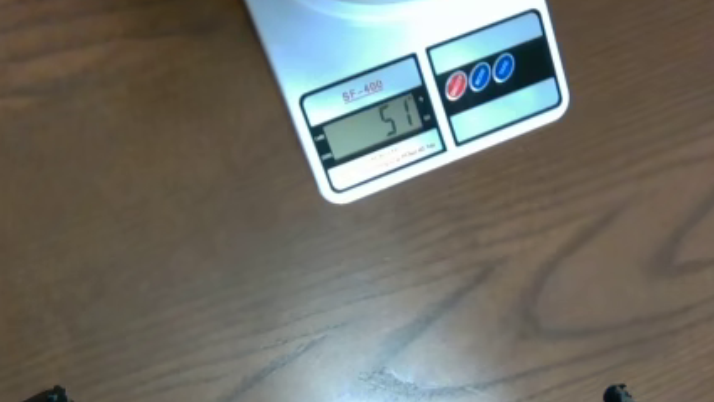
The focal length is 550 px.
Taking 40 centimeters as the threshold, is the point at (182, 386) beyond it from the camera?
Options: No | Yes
No

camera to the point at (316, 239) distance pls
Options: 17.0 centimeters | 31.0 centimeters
31.0 centimeters

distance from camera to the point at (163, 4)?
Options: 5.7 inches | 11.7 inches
11.7 inches

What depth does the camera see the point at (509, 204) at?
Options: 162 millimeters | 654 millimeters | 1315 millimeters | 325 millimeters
325 millimeters

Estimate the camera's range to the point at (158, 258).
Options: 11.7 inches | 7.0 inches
11.7 inches

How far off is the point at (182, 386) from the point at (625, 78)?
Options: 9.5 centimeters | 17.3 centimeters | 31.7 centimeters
31.7 centimeters

